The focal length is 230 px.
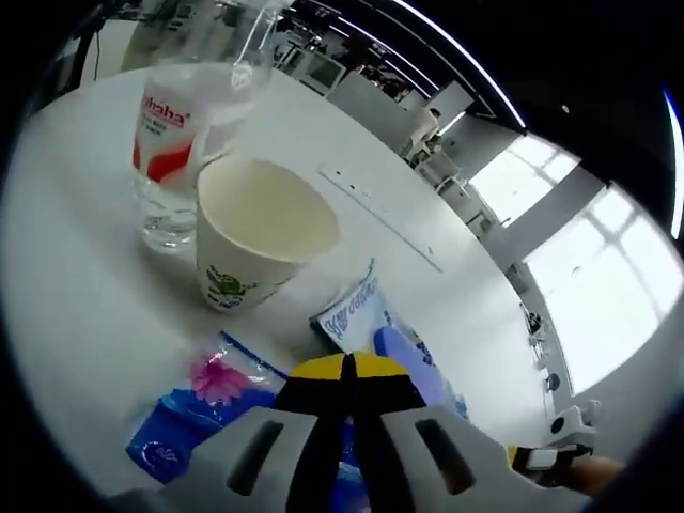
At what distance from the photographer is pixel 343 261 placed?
9.47 inches

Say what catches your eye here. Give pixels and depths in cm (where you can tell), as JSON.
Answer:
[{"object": "water bottle", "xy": [184, 129]}, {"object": "windows", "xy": [599, 278]}, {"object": "blue packet", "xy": [192, 413], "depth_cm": 7.3}, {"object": "worktop", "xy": [74, 309]}]

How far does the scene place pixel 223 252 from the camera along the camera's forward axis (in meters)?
0.08

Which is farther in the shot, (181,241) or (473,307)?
(473,307)

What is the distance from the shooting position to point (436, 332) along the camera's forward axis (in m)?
0.28

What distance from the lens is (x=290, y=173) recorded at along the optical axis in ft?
0.39

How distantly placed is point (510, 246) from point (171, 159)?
1.70 metres

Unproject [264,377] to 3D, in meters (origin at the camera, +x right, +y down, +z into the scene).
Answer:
(-0.054, 0.080, 0.121)

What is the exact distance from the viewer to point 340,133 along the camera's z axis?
0.53 metres

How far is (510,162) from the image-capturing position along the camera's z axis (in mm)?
3070

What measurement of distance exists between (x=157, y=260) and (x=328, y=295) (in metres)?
0.14

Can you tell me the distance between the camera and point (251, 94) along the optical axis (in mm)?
74

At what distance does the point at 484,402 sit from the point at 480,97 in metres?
5.80

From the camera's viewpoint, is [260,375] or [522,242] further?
[522,242]

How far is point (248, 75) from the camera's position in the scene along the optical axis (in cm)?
6.1

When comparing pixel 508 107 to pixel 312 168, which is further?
pixel 508 107

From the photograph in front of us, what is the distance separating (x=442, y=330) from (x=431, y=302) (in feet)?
0.15

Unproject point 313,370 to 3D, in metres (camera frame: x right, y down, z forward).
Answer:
(-0.016, 0.051, 0.089)
